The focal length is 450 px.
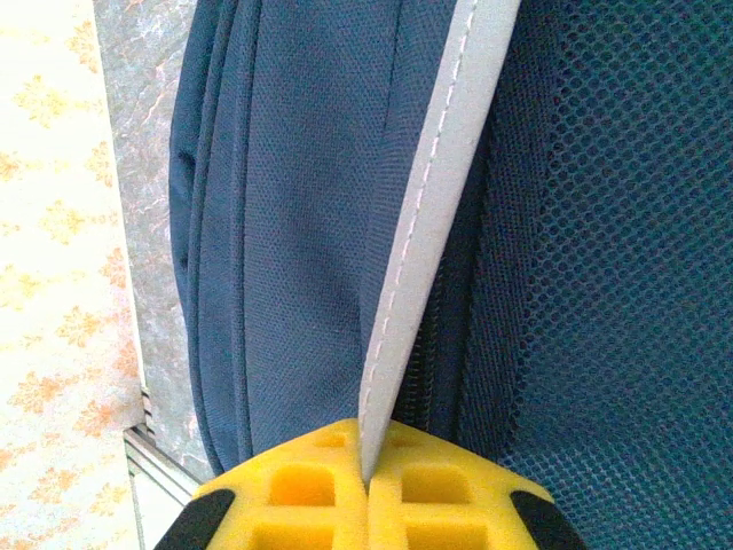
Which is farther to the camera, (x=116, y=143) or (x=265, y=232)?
(x=116, y=143)

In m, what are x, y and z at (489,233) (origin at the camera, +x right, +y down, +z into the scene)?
(0.026, -0.008, 0.099)

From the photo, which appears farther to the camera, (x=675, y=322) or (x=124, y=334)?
(x=124, y=334)

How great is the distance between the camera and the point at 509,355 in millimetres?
103

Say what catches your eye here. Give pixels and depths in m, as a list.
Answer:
- large navy-blue fabric student bag (286, 182): 0.145 m

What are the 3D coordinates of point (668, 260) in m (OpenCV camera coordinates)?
(0.063, -0.002, 0.093)

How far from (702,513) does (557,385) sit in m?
0.04

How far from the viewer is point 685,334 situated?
96 mm

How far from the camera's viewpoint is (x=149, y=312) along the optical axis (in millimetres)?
533

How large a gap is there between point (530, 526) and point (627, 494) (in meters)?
0.07

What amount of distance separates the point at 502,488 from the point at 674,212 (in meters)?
0.07

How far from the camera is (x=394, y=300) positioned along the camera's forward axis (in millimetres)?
69

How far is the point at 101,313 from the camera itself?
0.62 meters

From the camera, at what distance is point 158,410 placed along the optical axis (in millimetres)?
580

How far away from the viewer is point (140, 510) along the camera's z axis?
702 millimetres

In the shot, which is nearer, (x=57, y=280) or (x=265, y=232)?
(x=265, y=232)

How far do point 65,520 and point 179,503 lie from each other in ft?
0.60

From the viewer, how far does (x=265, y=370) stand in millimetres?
152
